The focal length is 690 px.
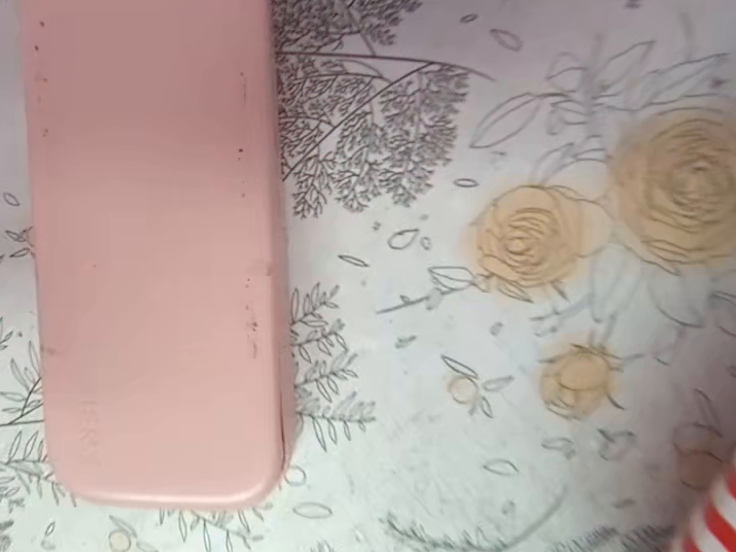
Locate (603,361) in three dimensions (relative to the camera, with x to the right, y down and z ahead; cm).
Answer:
(6.7, 2.5, 23.2)

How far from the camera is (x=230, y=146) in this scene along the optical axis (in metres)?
0.18

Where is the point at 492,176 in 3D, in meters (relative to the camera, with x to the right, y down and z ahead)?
(0.034, -0.027, 0.223)

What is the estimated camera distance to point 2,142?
0.20 metres

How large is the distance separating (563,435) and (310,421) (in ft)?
0.25

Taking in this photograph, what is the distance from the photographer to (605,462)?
0.23m

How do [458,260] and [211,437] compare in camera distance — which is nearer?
[211,437]

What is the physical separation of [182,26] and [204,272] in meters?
0.06

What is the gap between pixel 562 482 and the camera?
233 millimetres

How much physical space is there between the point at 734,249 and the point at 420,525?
0.394 ft

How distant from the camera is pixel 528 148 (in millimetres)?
224

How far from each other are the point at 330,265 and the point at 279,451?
0.189 ft

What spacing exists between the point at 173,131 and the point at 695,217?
15.6 centimetres

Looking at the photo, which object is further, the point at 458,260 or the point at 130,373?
the point at 458,260

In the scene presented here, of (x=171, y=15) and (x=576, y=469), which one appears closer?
(x=171, y=15)

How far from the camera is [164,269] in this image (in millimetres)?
179

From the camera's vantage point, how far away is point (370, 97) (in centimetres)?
21.5

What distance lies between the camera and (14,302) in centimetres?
20.0

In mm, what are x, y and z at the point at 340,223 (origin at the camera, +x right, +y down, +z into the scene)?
(-10, -15, 216)

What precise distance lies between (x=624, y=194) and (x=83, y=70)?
0.16 meters

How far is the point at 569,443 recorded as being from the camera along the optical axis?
0.762 feet
